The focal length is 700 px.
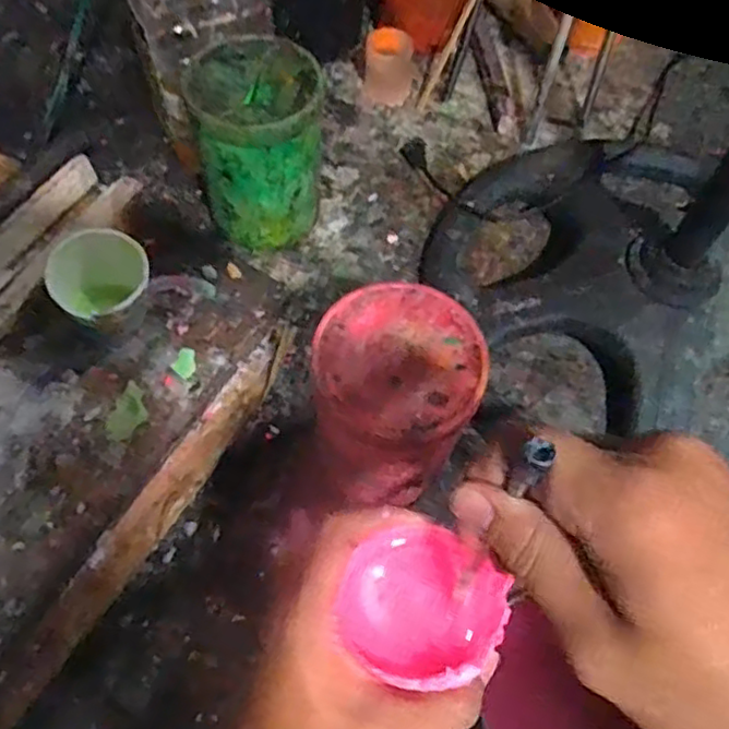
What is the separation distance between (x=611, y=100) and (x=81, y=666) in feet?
3.02

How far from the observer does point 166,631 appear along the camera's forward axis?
60.4 cm

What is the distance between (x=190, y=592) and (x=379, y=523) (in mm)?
351

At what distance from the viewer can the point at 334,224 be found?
0.83 m

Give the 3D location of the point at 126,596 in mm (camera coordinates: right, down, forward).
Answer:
(-208, 203, 609)

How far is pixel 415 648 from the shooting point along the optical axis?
318 mm

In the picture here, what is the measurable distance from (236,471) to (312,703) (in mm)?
390

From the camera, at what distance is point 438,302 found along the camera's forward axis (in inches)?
21.75

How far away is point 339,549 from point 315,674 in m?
0.05

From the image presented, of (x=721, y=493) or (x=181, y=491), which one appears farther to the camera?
(x=181, y=491)

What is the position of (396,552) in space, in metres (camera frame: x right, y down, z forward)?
(0.016, 0.091, 0.339)

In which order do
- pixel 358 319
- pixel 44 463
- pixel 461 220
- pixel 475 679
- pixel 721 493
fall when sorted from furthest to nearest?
pixel 461 220 > pixel 44 463 > pixel 358 319 > pixel 475 679 > pixel 721 493

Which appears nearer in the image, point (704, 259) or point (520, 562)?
point (520, 562)

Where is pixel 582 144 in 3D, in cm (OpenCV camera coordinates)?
(26.7, -27.0, 85.6)

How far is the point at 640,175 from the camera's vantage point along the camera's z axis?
33.52 inches

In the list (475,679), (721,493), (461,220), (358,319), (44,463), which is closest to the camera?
(721,493)

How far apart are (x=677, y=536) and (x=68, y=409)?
602 millimetres

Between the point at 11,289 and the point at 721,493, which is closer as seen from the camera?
the point at 721,493

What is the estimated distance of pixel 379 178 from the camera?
87.0 centimetres

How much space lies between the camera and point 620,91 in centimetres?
97.0

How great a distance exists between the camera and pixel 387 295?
21.85 inches

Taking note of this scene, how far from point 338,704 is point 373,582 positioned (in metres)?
0.06

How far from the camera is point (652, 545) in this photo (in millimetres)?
194
